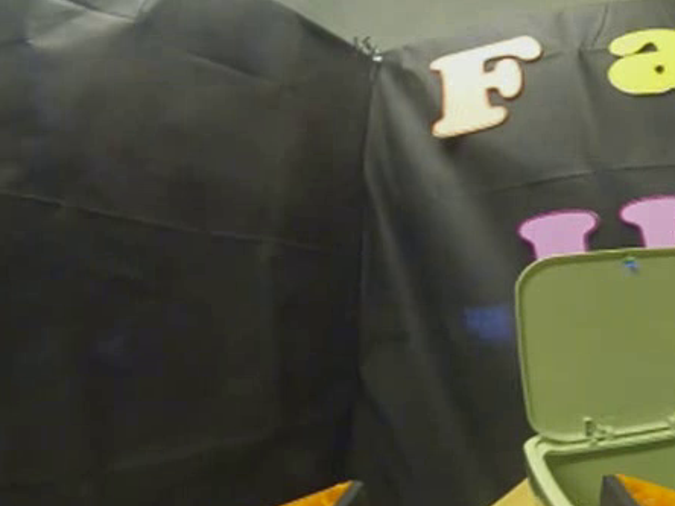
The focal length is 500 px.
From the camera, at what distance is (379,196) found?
109.6 cm

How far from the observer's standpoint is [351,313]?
98.0 cm

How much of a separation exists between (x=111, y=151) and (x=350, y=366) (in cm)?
63.3

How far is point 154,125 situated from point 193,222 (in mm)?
197

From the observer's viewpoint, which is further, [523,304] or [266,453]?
[266,453]

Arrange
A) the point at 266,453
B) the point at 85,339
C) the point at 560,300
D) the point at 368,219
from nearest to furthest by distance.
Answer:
the point at 560,300 → the point at 85,339 → the point at 266,453 → the point at 368,219

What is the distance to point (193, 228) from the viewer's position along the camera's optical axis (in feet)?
2.468

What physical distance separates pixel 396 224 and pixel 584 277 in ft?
2.361

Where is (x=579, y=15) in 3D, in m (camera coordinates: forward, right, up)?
(0.965, 0.548, 0.705)

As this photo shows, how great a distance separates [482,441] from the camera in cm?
81.0

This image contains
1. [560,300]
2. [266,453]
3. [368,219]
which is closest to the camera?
[560,300]

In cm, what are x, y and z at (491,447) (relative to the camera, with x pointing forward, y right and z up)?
(79.6, 27.3, -41.5)

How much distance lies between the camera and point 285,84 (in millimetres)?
1008

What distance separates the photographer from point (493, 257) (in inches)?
34.78

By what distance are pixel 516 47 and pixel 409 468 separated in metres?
1.142

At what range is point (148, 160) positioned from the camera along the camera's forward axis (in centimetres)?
71.2

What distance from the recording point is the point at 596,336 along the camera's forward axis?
0.339 metres

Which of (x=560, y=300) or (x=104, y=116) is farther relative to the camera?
(x=104, y=116)

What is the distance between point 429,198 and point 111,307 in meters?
0.690

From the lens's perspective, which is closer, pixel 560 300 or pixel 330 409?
pixel 560 300

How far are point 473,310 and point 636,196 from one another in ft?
1.295

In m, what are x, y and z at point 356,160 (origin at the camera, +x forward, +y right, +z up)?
(1.134, 0.038, 0.250)

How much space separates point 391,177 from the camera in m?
1.108
